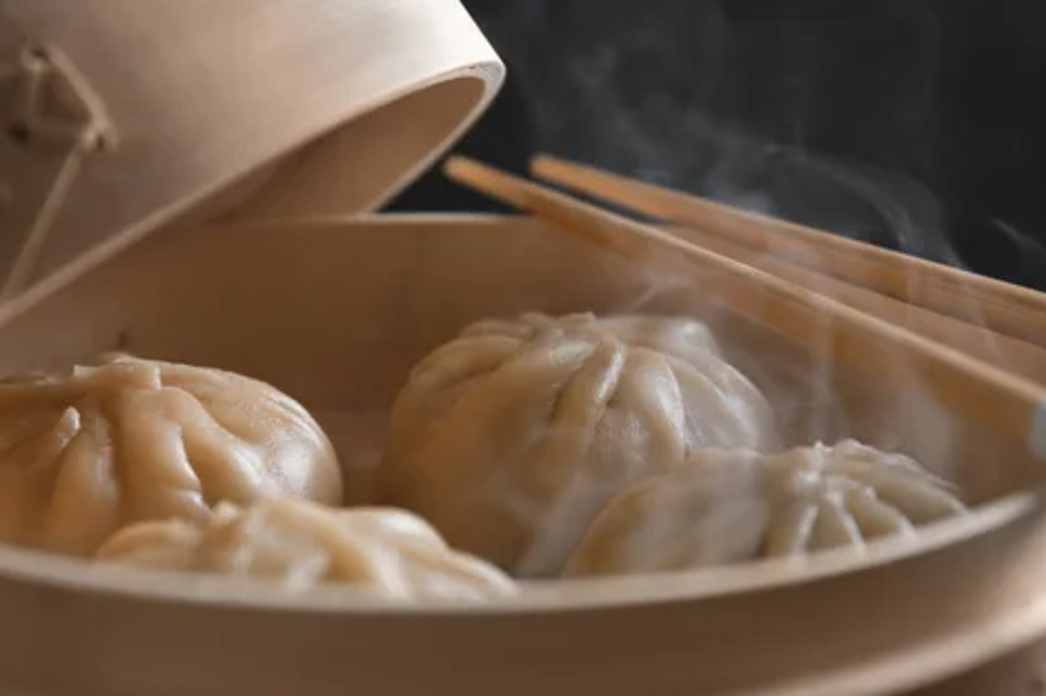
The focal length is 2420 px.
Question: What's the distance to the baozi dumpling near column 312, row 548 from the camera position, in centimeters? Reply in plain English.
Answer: From where the picture was taken, the baozi dumpling near column 312, row 548 is about 36.2cm away.

